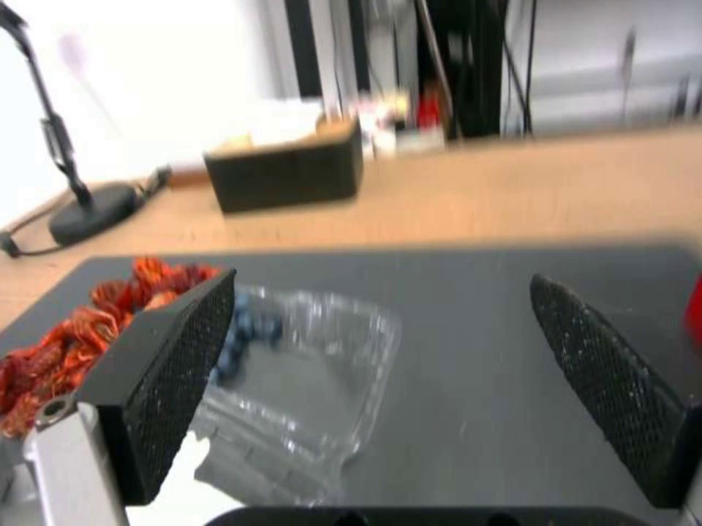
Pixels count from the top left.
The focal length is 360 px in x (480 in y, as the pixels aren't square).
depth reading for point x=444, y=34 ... 2272 mm
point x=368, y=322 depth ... 347 mm
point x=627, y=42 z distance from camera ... 2277 mm
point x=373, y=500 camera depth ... 232 mm
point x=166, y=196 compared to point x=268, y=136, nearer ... point x=268, y=136
